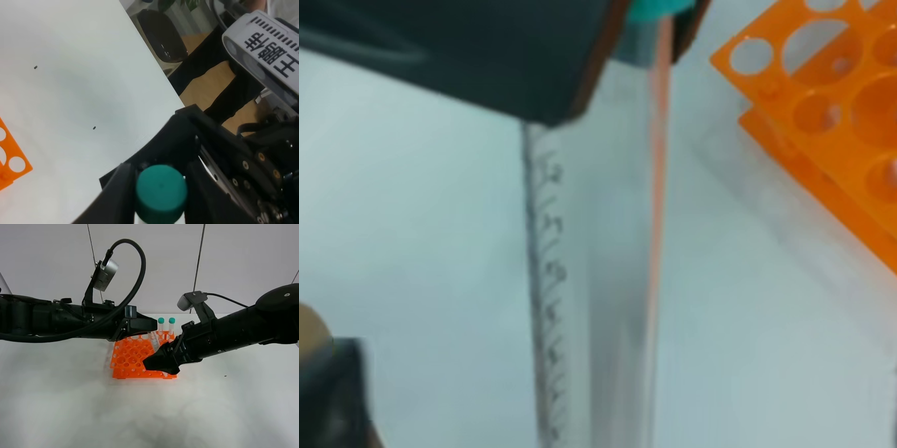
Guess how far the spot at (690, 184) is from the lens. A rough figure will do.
36 cm
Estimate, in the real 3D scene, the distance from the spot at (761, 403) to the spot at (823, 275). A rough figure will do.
6 cm
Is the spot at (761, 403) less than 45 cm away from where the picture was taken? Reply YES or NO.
YES
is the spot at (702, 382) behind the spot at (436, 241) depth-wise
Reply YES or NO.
NO
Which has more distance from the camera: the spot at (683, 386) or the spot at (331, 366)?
the spot at (683, 386)
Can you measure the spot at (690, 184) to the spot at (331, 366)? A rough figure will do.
26 cm
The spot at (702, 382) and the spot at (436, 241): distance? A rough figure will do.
15 cm
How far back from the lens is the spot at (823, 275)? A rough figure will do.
32 cm
